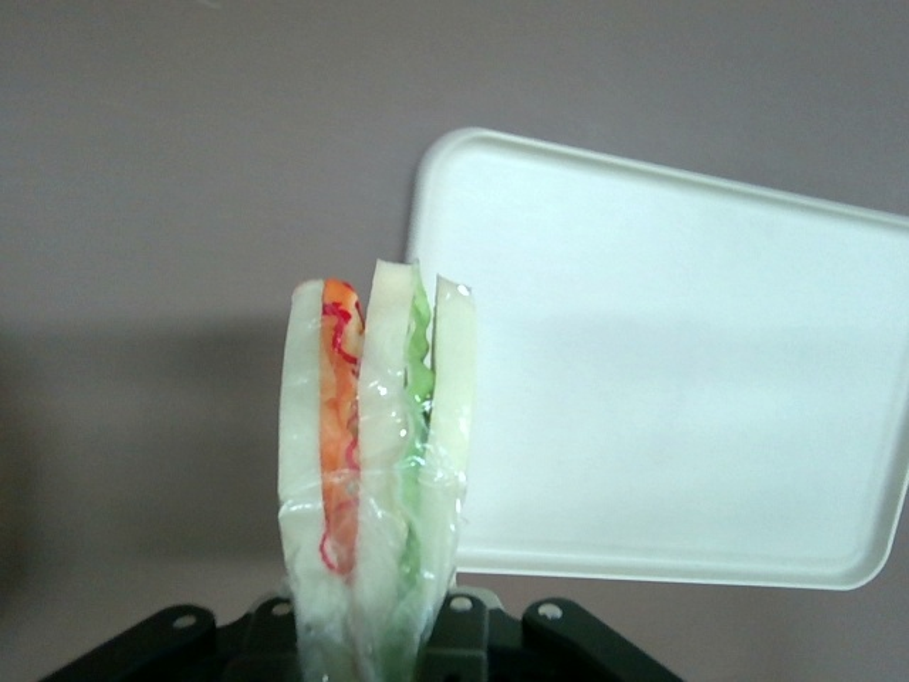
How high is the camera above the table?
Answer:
336 mm
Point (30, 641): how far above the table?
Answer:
0 mm
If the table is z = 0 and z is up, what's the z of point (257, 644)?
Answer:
240 mm
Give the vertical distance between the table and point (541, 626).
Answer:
242 mm
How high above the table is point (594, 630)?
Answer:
245 mm
